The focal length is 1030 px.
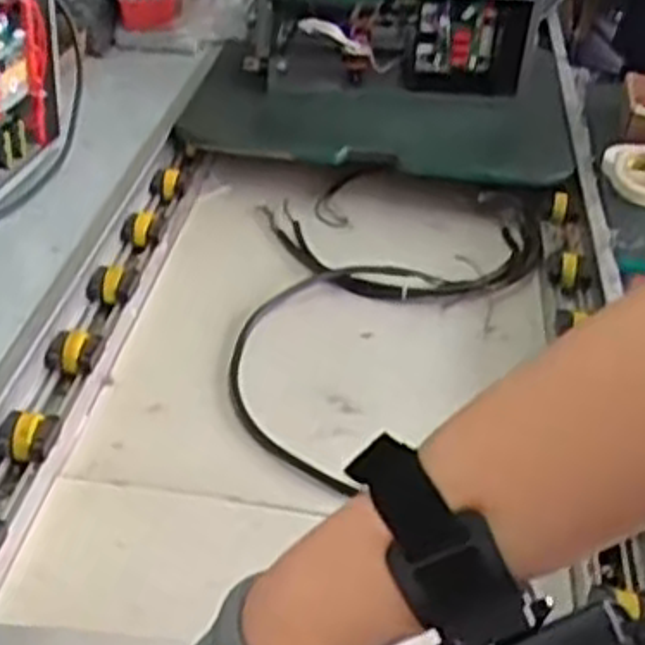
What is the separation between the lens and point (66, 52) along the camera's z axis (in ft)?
4.869

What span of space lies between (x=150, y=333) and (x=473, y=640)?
0.921 m

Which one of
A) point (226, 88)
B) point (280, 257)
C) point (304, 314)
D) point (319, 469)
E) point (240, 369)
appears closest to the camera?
point (319, 469)

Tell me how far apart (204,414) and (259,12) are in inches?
38.69

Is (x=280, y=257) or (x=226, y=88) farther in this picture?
(x=226, y=88)

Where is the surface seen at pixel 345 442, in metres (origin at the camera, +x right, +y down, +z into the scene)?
(0.025, 0.129, 1.116)

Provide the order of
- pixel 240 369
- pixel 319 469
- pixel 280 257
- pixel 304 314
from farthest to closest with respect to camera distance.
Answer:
1. pixel 280 257
2. pixel 304 314
3. pixel 240 369
4. pixel 319 469

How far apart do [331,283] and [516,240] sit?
33.2 cm

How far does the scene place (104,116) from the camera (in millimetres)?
1540

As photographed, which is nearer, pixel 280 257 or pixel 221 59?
pixel 280 257

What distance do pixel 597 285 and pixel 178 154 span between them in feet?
2.202

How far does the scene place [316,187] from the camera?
1638 millimetres

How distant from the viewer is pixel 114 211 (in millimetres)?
1402

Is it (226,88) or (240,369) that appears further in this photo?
(226,88)

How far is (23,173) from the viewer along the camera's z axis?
1.426 metres

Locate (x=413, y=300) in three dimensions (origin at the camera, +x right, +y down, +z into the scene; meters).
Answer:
(0.123, -0.029, 1.418)

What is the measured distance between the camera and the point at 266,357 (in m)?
1.273

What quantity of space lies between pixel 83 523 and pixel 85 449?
0.108 meters

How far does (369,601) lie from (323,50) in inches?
64.78

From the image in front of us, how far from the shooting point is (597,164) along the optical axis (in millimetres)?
1656

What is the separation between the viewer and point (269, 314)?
134.7 centimetres

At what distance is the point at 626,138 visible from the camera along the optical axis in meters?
1.712

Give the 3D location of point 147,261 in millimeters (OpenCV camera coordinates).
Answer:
(-232, -81, 1364)
